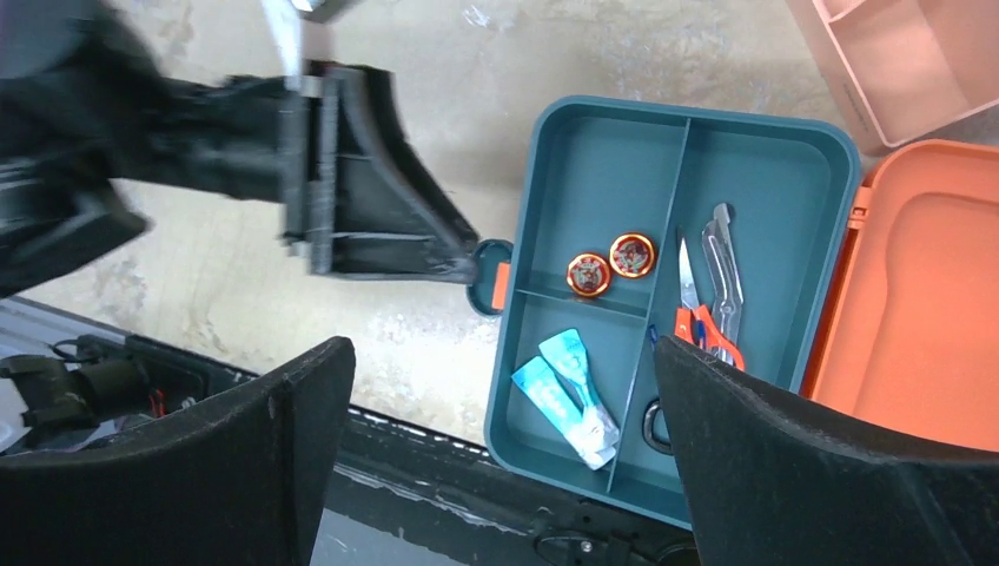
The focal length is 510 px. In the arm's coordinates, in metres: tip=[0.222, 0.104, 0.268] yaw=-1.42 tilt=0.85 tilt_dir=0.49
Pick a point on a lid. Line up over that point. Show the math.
Lid: at (904, 364)
Going straight down, the gripper lands at: (599, 290)
Gap right in the image ≈ 0.158 m
Gap up in the image ≈ -0.036 m
Image right, in the arm's axes = (cos(yaw), sin(yaw)) = (cos(-1.42), sin(-1.42)) = (0.150, -0.989)
Image up, in the arm's axes = (-sin(yaw), cos(yaw)) = (0.989, 0.150)
Move = gap right × image right + gap up × image up = 0.158 × (0.150, -0.989) + (-0.036) × (0.989, 0.150) = (-0.012, -0.162) m
Goal = tip + move = (0.222, 0.104) + (-0.012, -0.162) = (0.210, -0.058) m
Distance to move = √((-0.012)² + (-0.162)²) = 0.162 m
Lined up to begin with (within 0.02 m)? 0.162 ≥ 0.02, so no
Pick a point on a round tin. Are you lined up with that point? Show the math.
Round tin: at (588, 274)
Going straight down, the gripper lands at: (599, 290)
Gap right in the image ≈ -0.007 m
Gap up in the image ≈ 0.010 m
Image right, in the arm's axes = (cos(yaw), sin(yaw)) = (cos(-1.42), sin(-1.42)) = (0.150, -0.989)
Image up, in the arm's axes = (-sin(yaw), cos(yaw)) = (0.989, 0.150)
Move = gap right × image right + gap up × image up = -0.007 × (0.150, -0.989) + 0.010 × (0.989, 0.150) = (0.009, 0.008) m
Goal = tip + move = (0.222, 0.104) + (0.009, 0.008) = (0.231, 0.112) m
Distance to move = √(0.009² + 0.008²) = 0.012 m
Lined up (within 0.02 m)? 0.012 < 0.02, so yes
